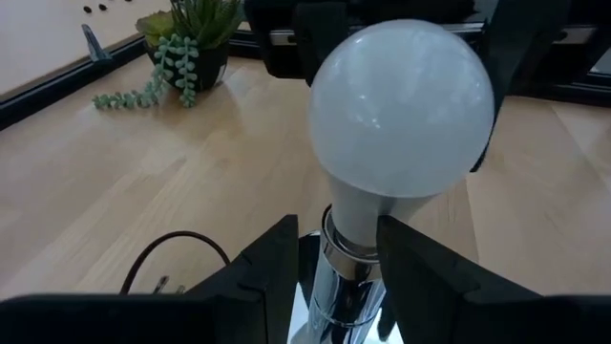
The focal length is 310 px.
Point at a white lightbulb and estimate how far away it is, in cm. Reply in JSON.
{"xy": [402, 101], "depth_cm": 7.6}
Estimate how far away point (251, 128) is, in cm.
33.6
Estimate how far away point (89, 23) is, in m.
0.58
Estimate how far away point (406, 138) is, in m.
0.08
